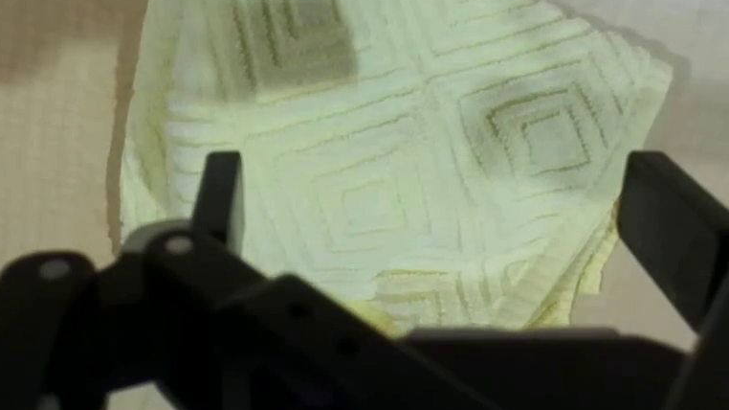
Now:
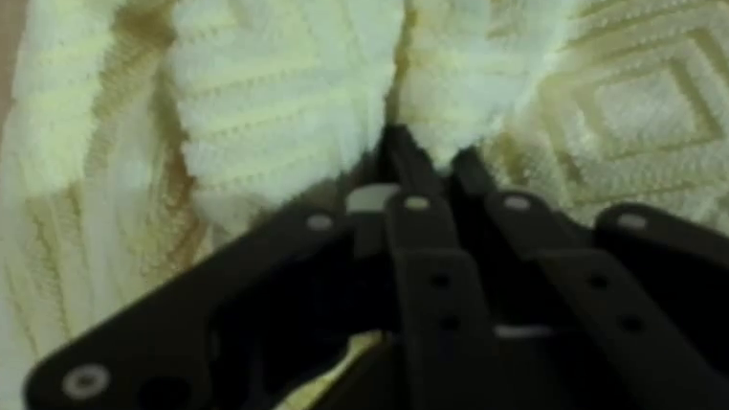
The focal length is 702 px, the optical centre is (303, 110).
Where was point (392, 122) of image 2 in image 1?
moved
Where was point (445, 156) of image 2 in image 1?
moved
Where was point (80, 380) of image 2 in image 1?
on the gripper
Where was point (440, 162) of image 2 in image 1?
moved
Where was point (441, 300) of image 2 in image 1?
on the gripper
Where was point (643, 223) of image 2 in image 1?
on the gripper
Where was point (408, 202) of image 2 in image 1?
on the gripper
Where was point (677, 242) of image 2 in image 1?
on the gripper
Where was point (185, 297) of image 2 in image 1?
on the gripper
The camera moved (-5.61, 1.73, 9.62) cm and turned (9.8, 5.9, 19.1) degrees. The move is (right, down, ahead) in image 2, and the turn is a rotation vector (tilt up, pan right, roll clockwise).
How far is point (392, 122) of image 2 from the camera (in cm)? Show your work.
Same point in image 1: it moved, so can't triangulate
Depth by eye ≈ 16.4 cm
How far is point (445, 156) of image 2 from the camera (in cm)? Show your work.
Same point in image 1: it moved, so can't triangulate
Depth by eye ≈ 15.6 cm
